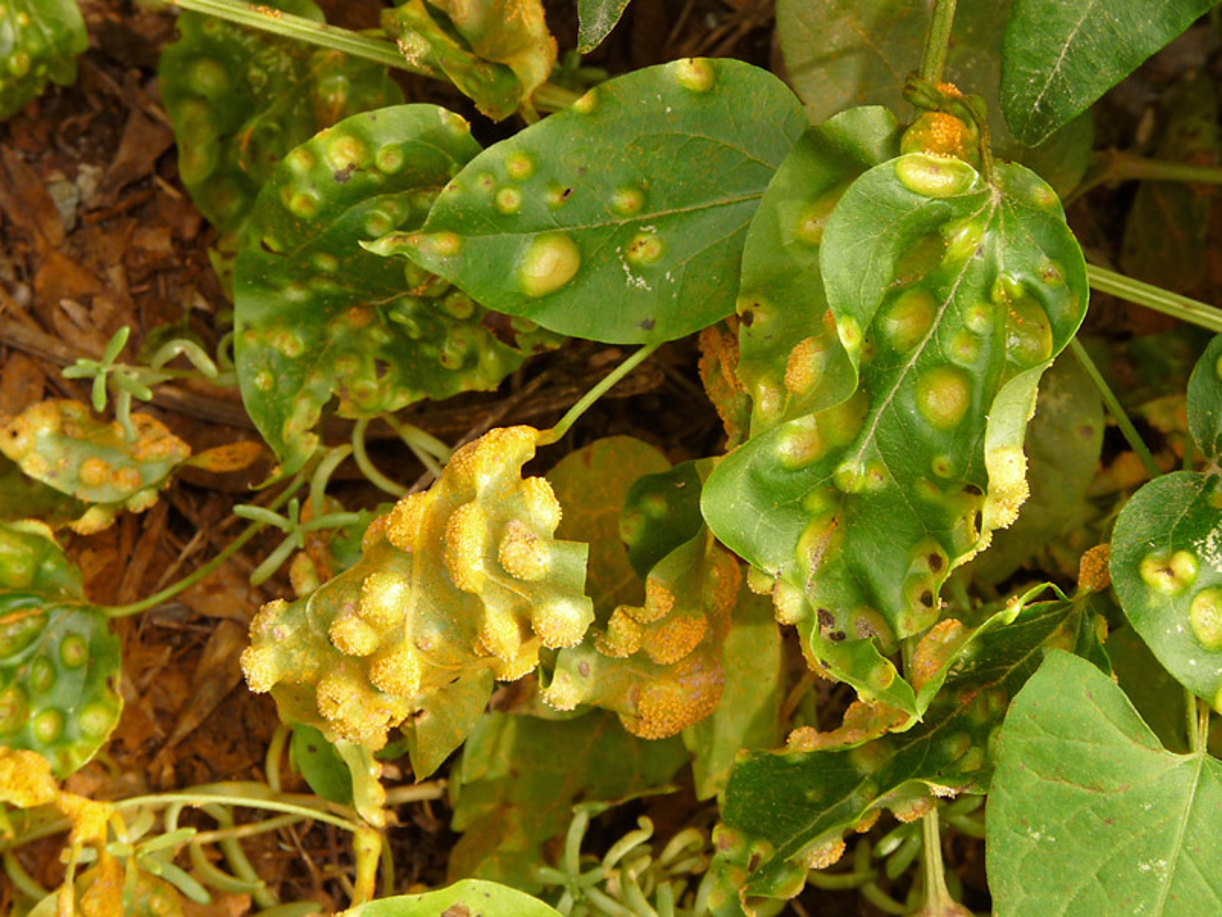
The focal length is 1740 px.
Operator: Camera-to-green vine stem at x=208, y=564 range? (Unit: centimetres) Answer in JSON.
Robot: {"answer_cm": 22.3}
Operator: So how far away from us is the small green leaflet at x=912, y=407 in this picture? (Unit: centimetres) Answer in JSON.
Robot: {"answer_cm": 16.8}
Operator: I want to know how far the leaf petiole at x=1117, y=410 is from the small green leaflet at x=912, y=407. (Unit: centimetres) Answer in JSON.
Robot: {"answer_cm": 3.3}
